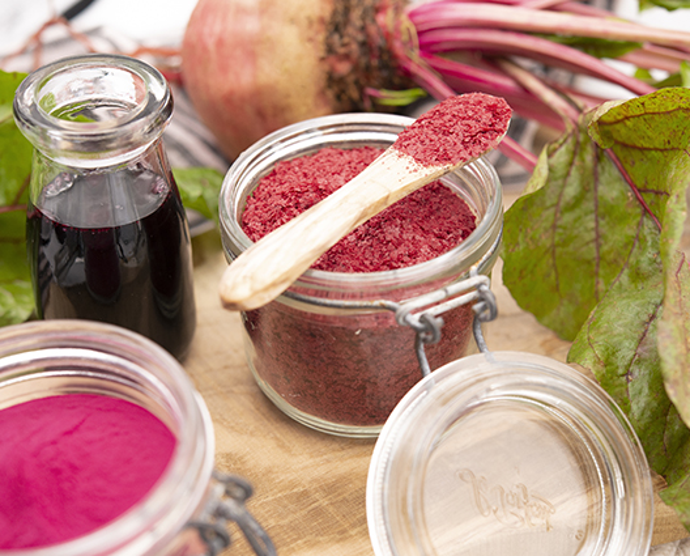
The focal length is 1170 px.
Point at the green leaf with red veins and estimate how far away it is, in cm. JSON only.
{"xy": [567, 234], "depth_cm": 38.4}
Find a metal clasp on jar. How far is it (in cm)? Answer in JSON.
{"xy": [433, 310], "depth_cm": 31.0}
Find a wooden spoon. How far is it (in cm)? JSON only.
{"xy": [366, 195], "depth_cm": 31.7}
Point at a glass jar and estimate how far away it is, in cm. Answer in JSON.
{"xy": [350, 339], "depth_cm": 32.4}
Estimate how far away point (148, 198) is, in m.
0.340
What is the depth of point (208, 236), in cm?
42.7
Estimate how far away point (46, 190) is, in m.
0.335
